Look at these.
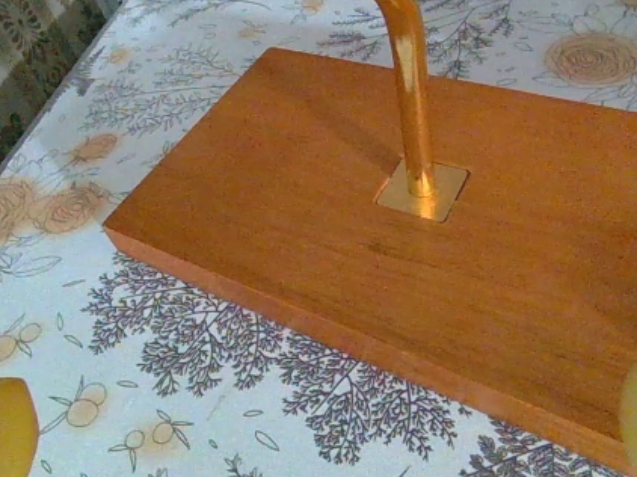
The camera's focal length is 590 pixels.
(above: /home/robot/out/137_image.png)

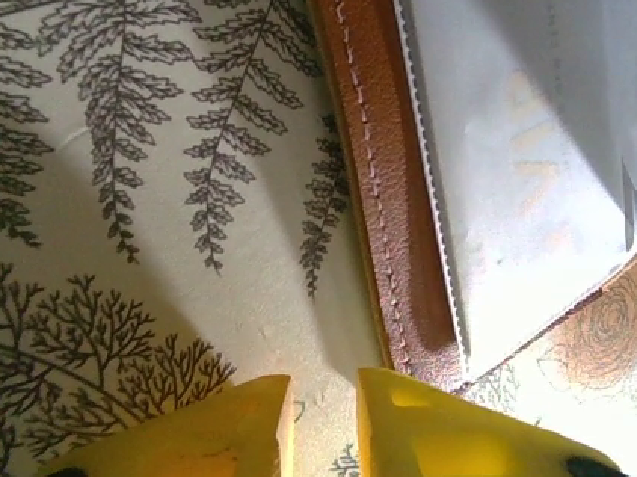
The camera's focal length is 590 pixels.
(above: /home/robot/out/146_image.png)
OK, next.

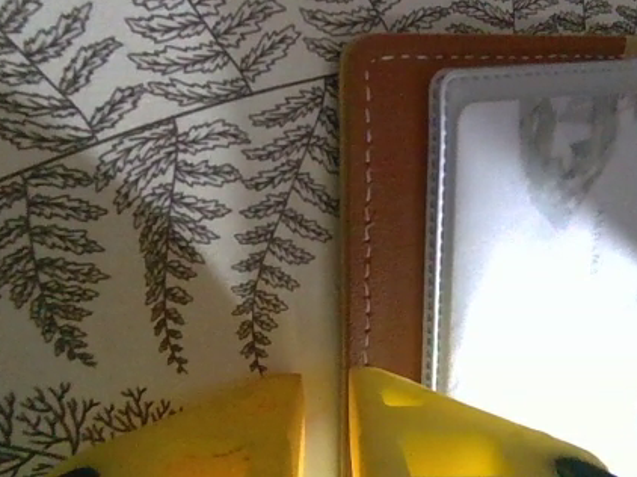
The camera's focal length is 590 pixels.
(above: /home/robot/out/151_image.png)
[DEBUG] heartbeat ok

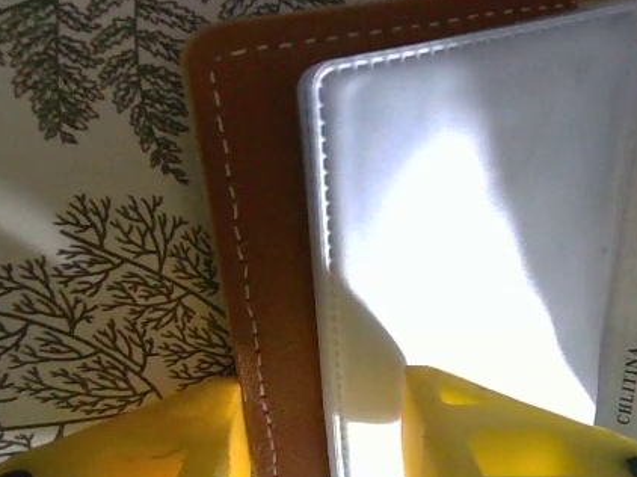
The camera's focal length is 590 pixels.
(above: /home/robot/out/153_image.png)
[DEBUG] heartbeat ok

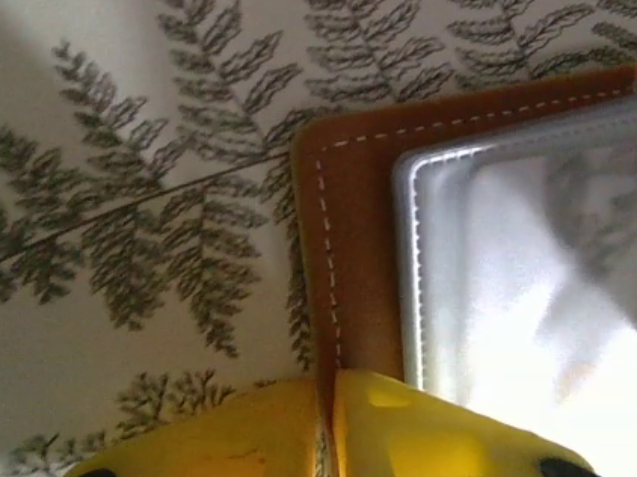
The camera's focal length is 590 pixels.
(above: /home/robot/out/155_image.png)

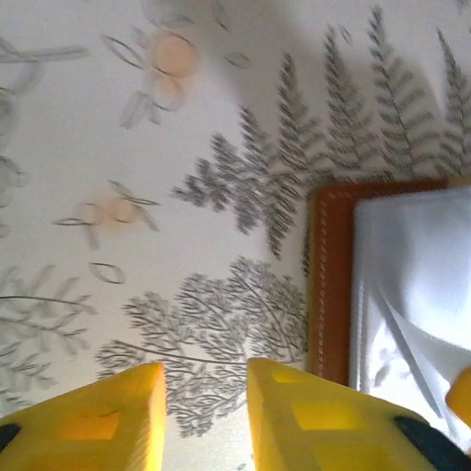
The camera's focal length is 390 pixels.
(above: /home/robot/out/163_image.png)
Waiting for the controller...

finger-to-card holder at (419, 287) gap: 8.6 cm
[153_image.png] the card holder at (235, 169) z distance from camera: 7.8 cm
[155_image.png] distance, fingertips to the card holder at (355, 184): 3.6 cm
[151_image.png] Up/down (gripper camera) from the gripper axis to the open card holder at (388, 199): up
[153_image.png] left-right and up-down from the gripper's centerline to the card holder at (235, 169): 1.2 cm to the left and 3.9 cm up
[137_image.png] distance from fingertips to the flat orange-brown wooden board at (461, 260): 9.9 cm
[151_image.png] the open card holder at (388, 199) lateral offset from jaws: 1.0 cm to the right
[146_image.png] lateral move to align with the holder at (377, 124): 0.8 cm to the right
